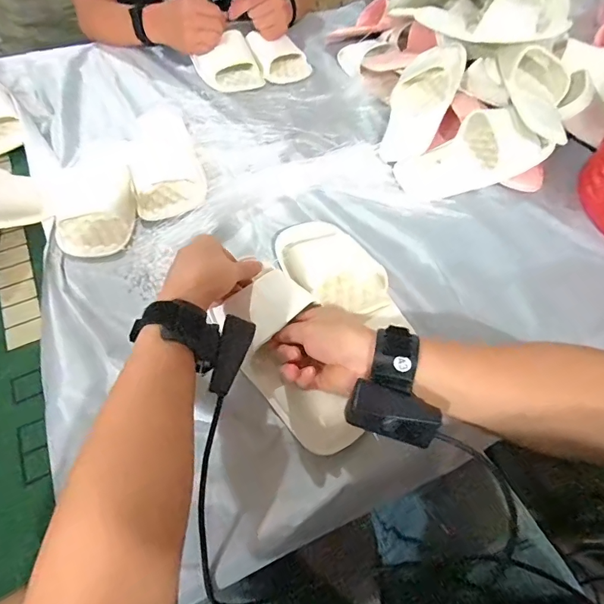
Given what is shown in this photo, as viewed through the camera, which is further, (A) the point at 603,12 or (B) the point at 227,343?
(A) the point at 603,12

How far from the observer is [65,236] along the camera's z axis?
0.511 meters

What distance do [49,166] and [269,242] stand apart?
34.8cm

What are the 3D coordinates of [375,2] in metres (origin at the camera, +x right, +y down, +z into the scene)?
(0.158, -0.644, 0.846)

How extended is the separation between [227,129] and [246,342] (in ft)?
1.457

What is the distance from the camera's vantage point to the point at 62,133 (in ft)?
2.043

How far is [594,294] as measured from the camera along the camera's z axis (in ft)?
1.663

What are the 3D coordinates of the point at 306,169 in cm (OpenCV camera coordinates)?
(0.7, -20.4, 60.7)

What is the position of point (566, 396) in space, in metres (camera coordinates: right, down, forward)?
(0.196, 0.070, 0.291)

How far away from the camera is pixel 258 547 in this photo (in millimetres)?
338

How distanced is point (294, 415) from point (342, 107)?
0.569 m

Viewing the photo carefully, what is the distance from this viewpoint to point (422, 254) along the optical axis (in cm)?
53.2

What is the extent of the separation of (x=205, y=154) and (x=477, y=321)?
460mm

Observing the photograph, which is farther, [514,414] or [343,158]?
[343,158]

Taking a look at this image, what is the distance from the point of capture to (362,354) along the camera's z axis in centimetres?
33.3

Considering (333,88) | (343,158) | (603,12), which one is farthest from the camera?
(603,12)

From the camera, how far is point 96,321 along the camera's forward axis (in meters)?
0.444

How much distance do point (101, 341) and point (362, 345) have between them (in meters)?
0.282

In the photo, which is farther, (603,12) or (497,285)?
(603,12)

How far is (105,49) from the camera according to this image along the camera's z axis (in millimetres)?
787

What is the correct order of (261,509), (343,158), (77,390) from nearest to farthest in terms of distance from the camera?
1. (261,509)
2. (77,390)
3. (343,158)

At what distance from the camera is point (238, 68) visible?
2.439 feet

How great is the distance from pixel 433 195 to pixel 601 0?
0.763 metres
